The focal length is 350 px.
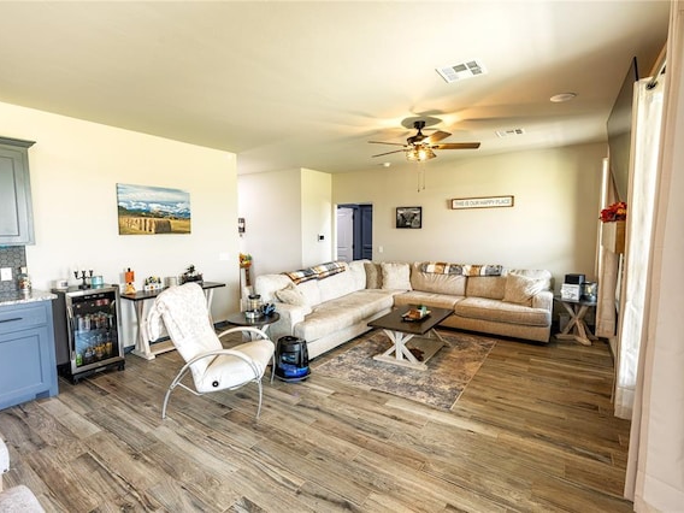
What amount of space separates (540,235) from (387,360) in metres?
3.35

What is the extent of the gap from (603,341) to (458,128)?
10.8 ft

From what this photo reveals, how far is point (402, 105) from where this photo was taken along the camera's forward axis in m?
3.35

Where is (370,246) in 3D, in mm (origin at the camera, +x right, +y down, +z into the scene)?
(660, -243, 8093)

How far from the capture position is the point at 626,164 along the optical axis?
2674 millimetres

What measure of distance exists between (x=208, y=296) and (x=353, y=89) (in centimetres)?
328

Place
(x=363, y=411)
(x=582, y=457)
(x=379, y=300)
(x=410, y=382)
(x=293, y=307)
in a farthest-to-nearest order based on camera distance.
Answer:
(x=379, y=300) > (x=293, y=307) > (x=410, y=382) > (x=363, y=411) > (x=582, y=457)

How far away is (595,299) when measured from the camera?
178 inches

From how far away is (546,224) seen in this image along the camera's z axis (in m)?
5.33

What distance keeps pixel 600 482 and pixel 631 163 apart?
2.01 metres

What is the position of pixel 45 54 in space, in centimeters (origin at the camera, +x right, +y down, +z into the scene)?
(-203, -138, 234)

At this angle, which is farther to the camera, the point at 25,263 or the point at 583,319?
the point at 583,319

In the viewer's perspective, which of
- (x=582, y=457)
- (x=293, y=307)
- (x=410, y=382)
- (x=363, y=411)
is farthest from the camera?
(x=293, y=307)

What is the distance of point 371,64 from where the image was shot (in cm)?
253

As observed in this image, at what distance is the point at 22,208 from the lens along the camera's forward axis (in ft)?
10.2

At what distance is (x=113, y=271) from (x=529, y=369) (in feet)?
15.7

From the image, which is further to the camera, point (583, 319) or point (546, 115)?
point (583, 319)

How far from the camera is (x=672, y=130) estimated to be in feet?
4.28

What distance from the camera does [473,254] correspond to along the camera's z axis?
5.95 meters

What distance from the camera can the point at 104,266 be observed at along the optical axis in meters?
3.97

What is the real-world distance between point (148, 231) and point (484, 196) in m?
5.07

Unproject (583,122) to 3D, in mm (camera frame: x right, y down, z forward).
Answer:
(2751, -1532, 3967)

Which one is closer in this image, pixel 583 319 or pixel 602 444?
pixel 602 444
